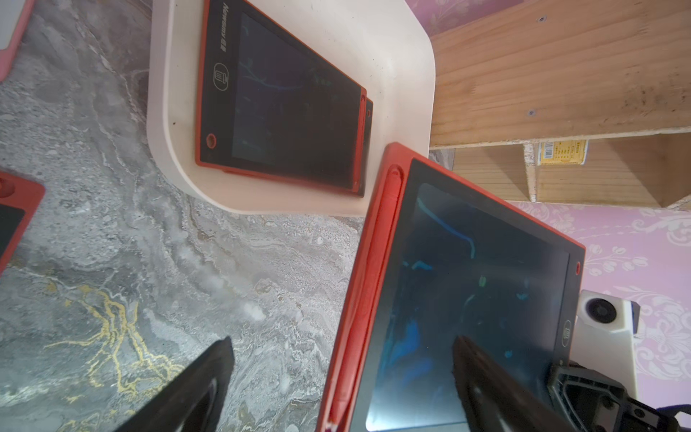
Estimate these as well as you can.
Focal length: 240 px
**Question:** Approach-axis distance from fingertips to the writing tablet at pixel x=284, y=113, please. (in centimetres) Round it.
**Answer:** 21

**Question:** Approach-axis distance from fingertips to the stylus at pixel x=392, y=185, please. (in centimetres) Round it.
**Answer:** 5

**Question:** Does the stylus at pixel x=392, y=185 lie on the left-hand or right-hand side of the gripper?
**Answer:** right

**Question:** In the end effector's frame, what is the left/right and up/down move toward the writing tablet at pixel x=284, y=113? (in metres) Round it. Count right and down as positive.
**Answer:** -0.06, -0.06

